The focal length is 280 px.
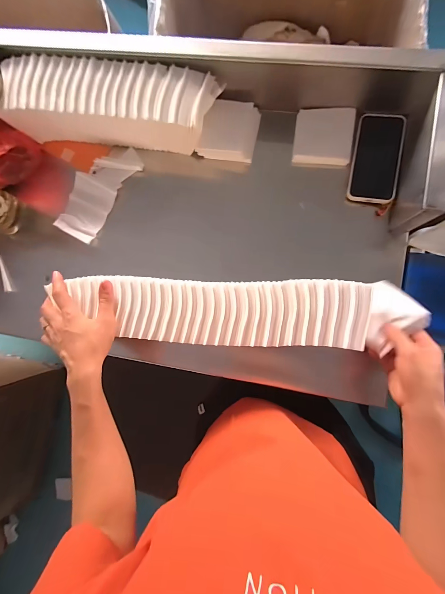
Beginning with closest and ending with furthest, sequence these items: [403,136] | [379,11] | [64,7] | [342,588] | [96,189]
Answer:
[342,588] < [403,136] < [96,189] < [379,11] < [64,7]

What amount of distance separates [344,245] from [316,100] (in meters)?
0.265

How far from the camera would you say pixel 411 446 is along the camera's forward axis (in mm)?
357

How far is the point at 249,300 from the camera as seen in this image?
0.411 meters

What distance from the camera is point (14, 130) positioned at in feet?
1.703

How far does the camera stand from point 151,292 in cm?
43.1

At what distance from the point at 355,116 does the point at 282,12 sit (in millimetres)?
564

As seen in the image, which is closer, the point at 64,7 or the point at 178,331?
the point at 178,331

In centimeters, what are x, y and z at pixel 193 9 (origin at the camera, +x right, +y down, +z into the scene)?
(-8.2, -79.9, 77.5)

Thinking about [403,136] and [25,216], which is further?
[25,216]

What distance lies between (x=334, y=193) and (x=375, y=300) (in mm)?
210

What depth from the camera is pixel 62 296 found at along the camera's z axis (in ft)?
1.376

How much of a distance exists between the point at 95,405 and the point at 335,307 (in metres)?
0.360

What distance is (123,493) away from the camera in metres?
0.380

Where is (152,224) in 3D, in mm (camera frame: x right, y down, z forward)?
(-144, -149, 573)

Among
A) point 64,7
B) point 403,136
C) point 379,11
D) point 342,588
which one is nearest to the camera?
point 342,588

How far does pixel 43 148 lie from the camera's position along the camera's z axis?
56.1 centimetres

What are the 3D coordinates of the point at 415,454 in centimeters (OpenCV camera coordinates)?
(24.2, 19.7, 34.9)

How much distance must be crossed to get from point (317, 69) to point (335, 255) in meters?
0.319

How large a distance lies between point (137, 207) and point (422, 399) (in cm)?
56.1

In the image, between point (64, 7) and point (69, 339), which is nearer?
point (69, 339)

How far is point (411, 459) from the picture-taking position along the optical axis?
1.160 feet

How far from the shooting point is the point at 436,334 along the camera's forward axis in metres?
1.267
